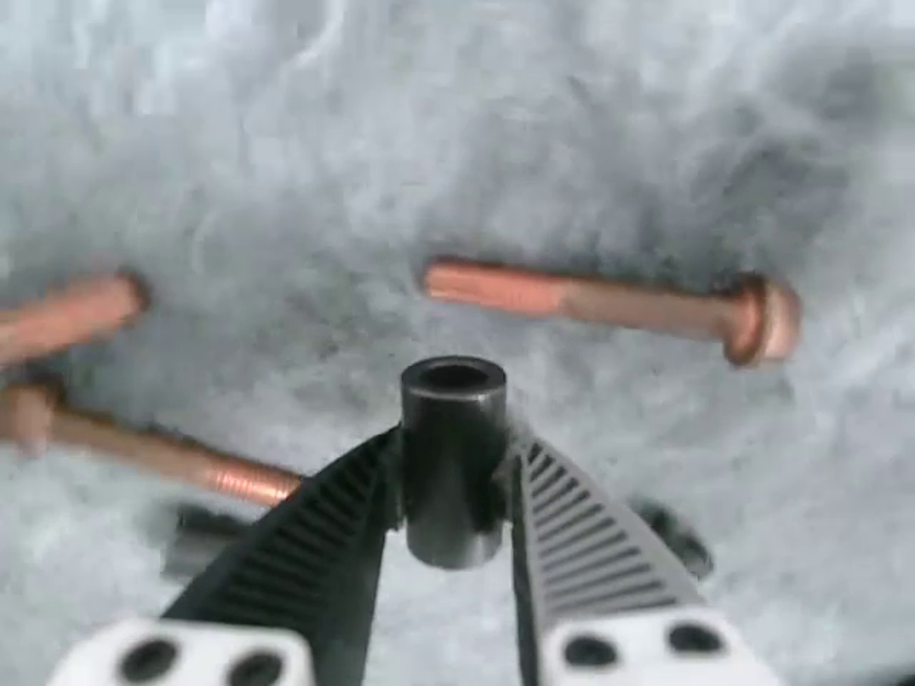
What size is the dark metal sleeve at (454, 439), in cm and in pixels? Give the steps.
Real size ≈ 4.0 cm
Opposite edges: (454, 356), (454, 568)
Apparent size = 568 - 356 = 212 px
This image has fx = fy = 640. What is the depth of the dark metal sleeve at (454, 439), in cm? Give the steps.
Depth = focal length * real size / apparent size = 640 * 4.0 / 212 = 12.1 cm
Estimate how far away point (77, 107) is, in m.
0.122
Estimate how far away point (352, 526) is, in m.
0.102
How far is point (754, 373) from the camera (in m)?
0.149
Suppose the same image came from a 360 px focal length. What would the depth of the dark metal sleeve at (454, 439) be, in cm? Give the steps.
Depth = focal length * real size / apparent size = 360 * 4.0 / 212 = 6.8 cm
